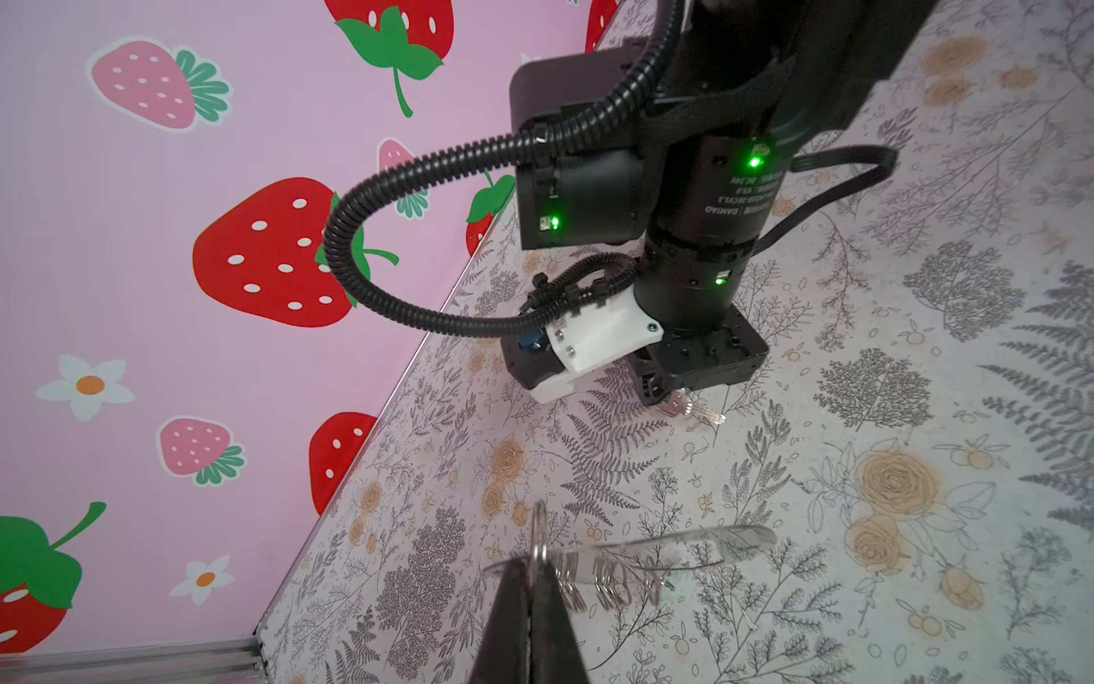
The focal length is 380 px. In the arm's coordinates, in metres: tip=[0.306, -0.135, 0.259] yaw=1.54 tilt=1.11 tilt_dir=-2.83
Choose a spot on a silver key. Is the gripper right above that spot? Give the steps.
Silver key: pixel (697, 411)
Where the gripper would land: (725, 592)
Gap right in the image ≈ 0.009 m (measured in the arm's xy plane; from this camera angle, the point appears left of the landing spot)
Gap up in the image ≈ 0.127 m
Image right, in the arm's axes = (cos(yaw), sin(yaw)) = (cos(1.54), sin(1.54)) = (0.031, 1.000)
Image up, in the arm's axes = (-sin(yaw), cos(yaw)) = (-1.000, 0.031)
Move = gap right · image right + gap up · image up = 0.009 · (0.031, 1.000) + 0.127 · (-1.000, 0.031) = (-0.127, 0.013) m
Target = tip + move = (0.306, -0.135) + (-0.127, 0.013) = (0.179, -0.122) m
Length of the move = √((-0.127)² + 0.013²) = 0.128 m
Lined up (within 0.02 m)? 0.128 ≥ 0.02, so no
